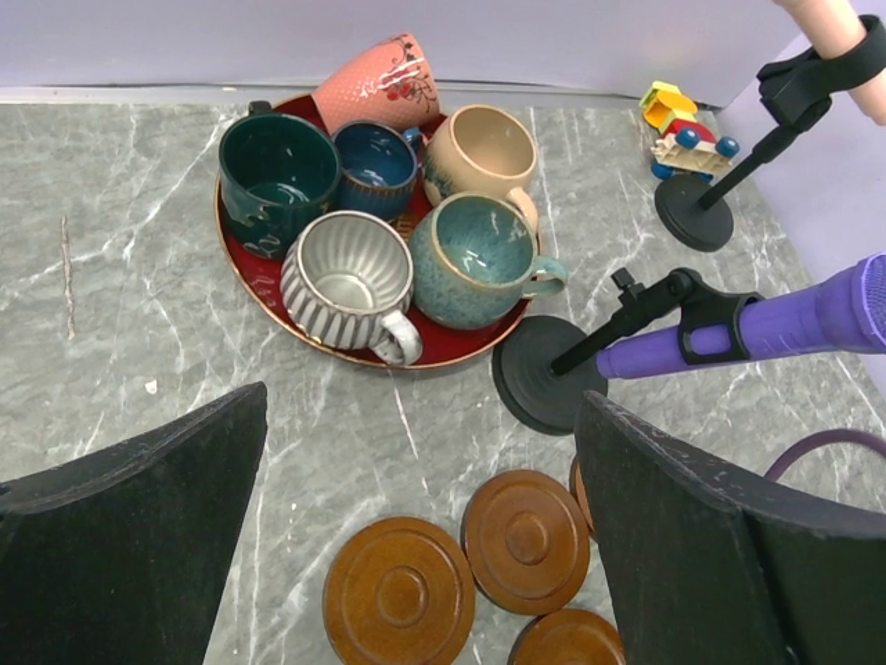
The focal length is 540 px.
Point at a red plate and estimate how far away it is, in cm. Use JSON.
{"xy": [447, 347], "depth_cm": 47.4}
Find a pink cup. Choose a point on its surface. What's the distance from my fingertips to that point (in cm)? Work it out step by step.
Where the fingertips would meet: at (419, 400), depth ~ 14.9 cm
Pink cup: at (385, 86), depth ~ 47.6 cm
Forward = object depth - fingertip depth = 47.6 - 14.9 = 32.7 cm
Right of the fingertips ~ -4.3 cm
Down from the fingertips ~ -23.7 cm
Straight-line distance = sqrt(forward**2 + right**2 + down**2) = sqrt(32.7**2 + (-4.3)**2 + (-23.7)**2) = 40.6 cm
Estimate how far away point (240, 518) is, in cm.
13.2
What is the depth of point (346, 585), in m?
0.371
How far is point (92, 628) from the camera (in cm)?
7.7
